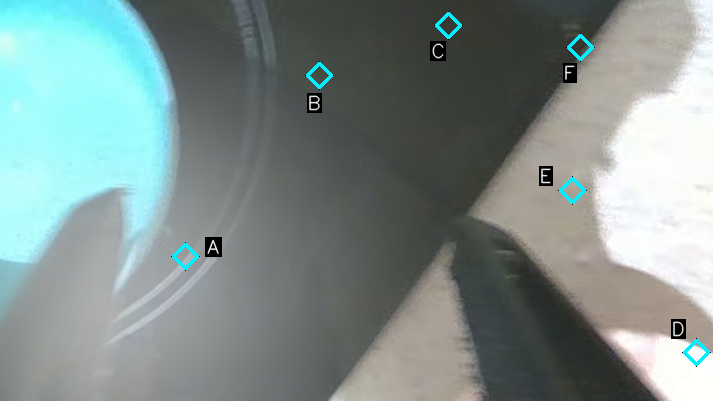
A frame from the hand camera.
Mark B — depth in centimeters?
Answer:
26.2
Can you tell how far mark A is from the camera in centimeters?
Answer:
24.6
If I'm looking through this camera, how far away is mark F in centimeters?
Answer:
28.1
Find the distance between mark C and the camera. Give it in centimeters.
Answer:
27.3
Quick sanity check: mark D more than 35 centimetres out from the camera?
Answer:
nope
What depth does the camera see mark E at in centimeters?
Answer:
27.8
